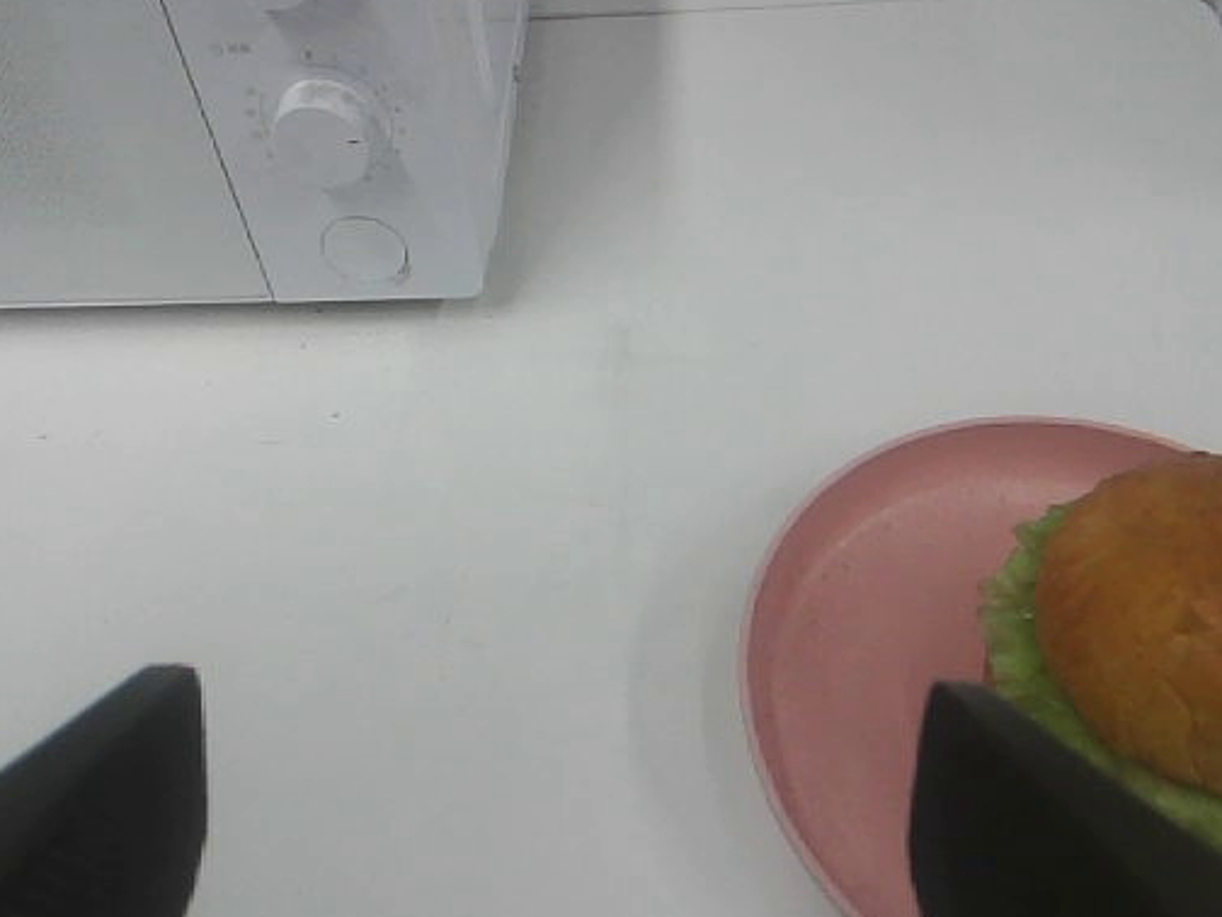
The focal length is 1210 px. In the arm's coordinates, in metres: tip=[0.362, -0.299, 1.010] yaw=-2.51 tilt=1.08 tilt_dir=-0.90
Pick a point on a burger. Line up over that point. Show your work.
Burger: at (1201, 629)
Where the gripper would land: below the picture
Offset right in the picture ≈ 0.143 m
Offset up in the picture ≈ 0.101 m
Picture right, in the arm's axes = (cos(yaw), sin(yaw)) = (cos(-2.51), sin(-2.51)) = (-0.807, -0.590)
Picture up, in the arm's axes = (-sin(yaw), cos(yaw)) = (0.590, -0.807)
Move = offset right × picture right + offset up × picture up = 0.143 × (-0.807, -0.590) + 0.101 × (0.590, -0.807) = (-0.056, -0.166) m
Goal = tip + move = (0.362, -0.299) + (-0.056, -0.166) = (0.306, -0.465) m
Distance to move = √((-0.056)² + (-0.166)²) = 0.175 m
Already lined up (within 0.02 m)? 0.175 ≥ 0.02, so no
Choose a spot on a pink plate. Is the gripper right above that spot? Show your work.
Pink plate: at (859, 634)
Where the gripper would land: below the picture
Offset right in the picture ≈ 0.084 m
Offset up in the picture ≈ 0.163 m
Picture right, in the arm's axes = (cos(yaw), sin(yaw)) = (cos(-2.51), sin(-2.51)) = (-0.807, -0.590)
Picture up, in the arm's axes = (-sin(yaw), cos(yaw)) = (0.590, -0.807)
Move = offset right × picture right + offset up × picture up = 0.084 × (-0.807, -0.590) + 0.163 × (0.590, -0.807) = (0.028, -0.181) m
Goal = tip + move = (0.362, -0.299) + (0.028, -0.181) = (0.390, -0.480) m
Distance to move = √(0.028² + (-0.181)²) = 0.183 m
Lined up (within 0.02 m)? 0.183 ≥ 0.02, so no
